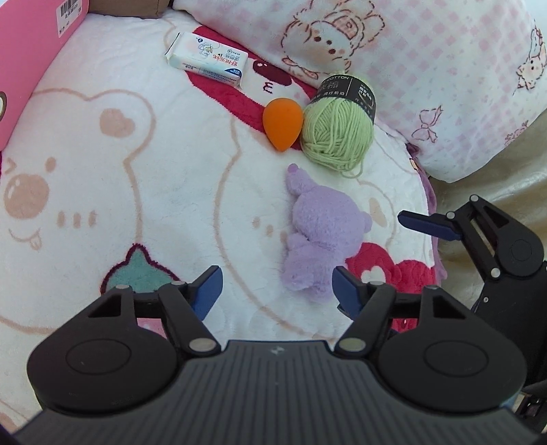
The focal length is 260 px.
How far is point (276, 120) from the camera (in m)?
0.230
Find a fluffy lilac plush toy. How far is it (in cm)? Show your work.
Position in the image: (318, 236)
Edges: (282, 280), (335, 189)
Span in pixels = √((335 - 282)² + (280 - 189)²) = 105 px
True span ≈ 9.2 cm
Distance = focal length × true span / span in pixels = 260 × 9.2 / 105 = 22.8 cm
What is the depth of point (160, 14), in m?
0.224
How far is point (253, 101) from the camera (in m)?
0.253
